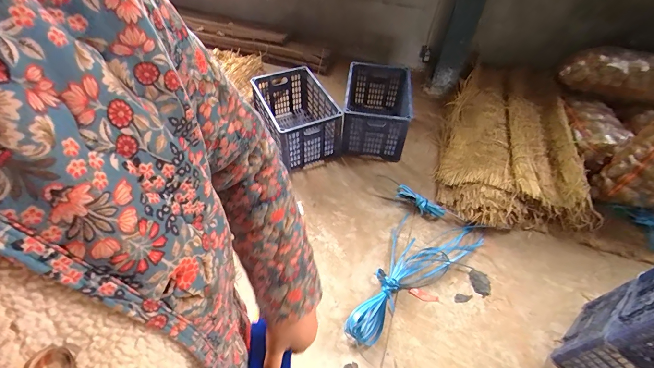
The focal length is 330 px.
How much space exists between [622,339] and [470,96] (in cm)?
149.0

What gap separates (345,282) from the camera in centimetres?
142.3

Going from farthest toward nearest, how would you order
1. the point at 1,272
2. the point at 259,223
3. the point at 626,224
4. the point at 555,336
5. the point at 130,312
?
1. the point at 626,224
2. the point at 555,336
3. the point at 259,223
4. the point at 130,312
5. the point at 1,272

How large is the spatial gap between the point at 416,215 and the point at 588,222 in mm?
839

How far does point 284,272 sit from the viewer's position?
42.4cm

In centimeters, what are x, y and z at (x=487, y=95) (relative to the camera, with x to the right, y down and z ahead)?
(98.2, -53.9, 202.0)

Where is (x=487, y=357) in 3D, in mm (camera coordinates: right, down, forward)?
(619, 669, 1273)

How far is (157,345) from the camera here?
18.4 cm

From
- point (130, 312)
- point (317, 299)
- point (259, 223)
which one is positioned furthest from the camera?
point (317, 299)

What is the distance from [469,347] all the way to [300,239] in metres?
1.188

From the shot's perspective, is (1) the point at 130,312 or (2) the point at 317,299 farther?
(2) the point at 317,299

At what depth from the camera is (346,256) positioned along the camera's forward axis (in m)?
1.513

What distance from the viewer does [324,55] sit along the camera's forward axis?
7.739 ft

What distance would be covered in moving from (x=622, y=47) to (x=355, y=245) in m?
2.072

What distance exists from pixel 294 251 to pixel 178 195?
259 mm

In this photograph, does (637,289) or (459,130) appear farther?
(459,130)

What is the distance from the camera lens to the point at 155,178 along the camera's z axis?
167 mm

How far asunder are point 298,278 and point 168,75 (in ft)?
1.034

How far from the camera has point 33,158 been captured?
12.0 cm

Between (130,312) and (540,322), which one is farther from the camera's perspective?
(540,322)

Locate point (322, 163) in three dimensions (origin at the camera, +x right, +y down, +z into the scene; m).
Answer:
(-0.023, -0.117, 1.850)

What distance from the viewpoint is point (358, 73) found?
1.929 metres

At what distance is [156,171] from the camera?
0.551 feet
